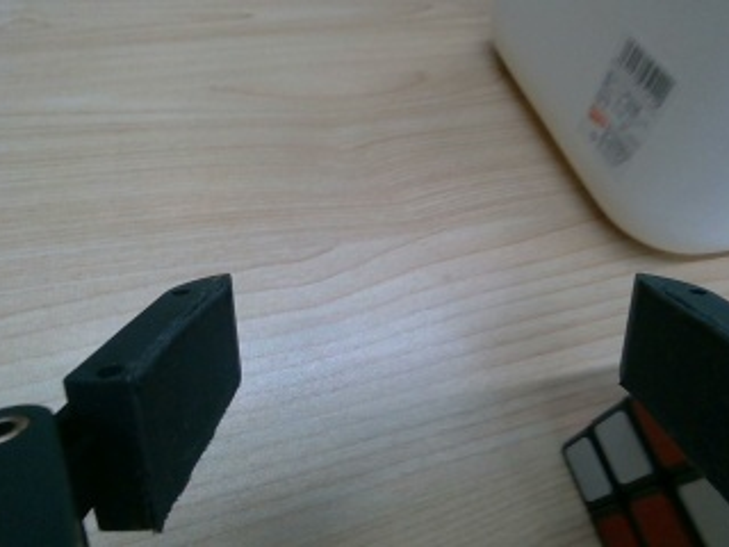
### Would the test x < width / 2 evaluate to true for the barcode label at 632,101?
no

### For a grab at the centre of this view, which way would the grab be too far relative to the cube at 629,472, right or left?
left

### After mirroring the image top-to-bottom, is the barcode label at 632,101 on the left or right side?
right

